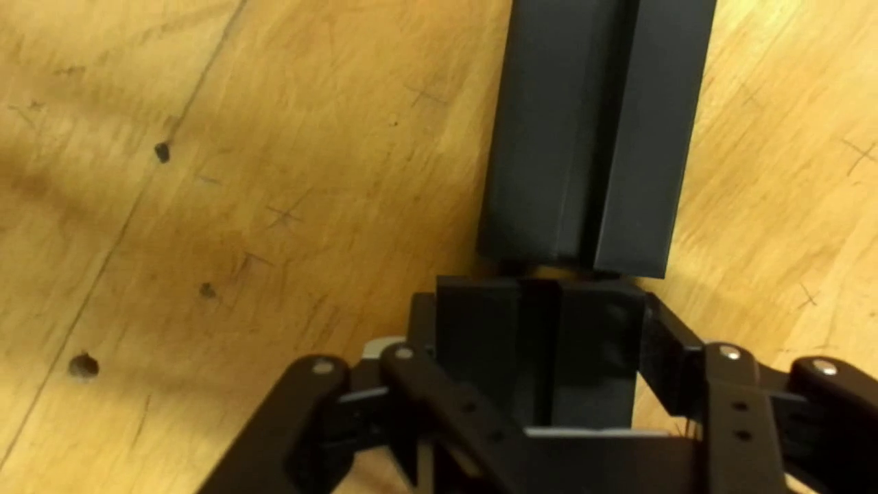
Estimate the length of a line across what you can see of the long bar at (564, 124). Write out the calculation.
Actual size ≈ 6.7 cm
Edges: (496, 114), (689, 143)
Size in pixels = √((689 − 496)² + (143 − 114)²) = 195 px
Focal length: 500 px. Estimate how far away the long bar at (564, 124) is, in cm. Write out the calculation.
Depth = focal length × actual size / size in pixels = 500 × 6.7 / 195 = 17.2 cm
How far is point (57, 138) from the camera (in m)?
0.160
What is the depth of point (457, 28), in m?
0.168
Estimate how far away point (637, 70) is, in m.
0.166
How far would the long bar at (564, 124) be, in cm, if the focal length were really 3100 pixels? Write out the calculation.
Depth = focal length × actual size / size in pixels = 3100 × 6.7 / 195 = 106.5 cm
